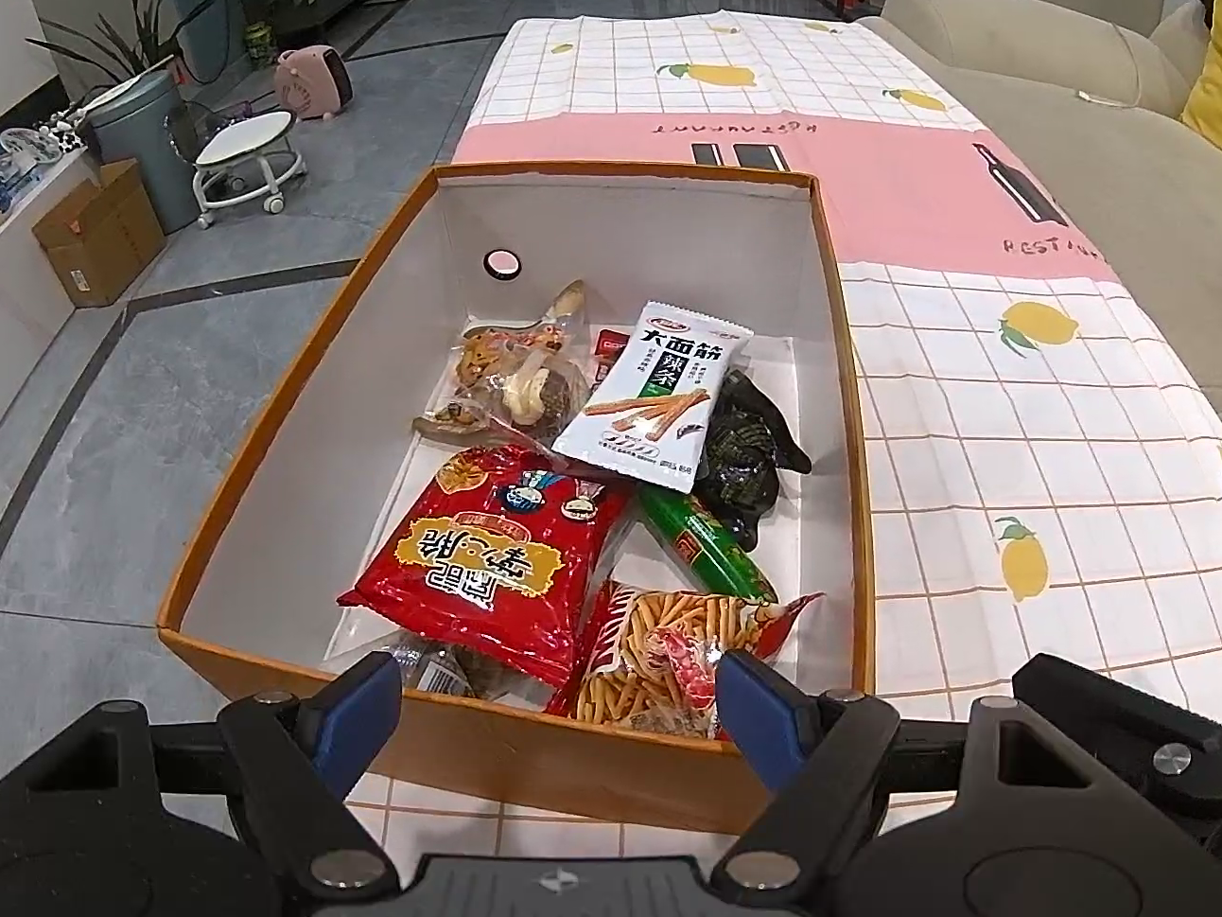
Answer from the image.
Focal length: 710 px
A grasp on the red bag at (488, 566) requires a jaw opening of about 8 cm.
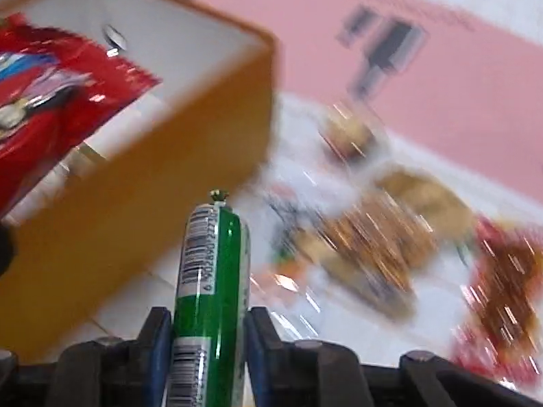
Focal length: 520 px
A grasp on the small sweet at (349, 137) requires a jaw opening of about 4 cm.
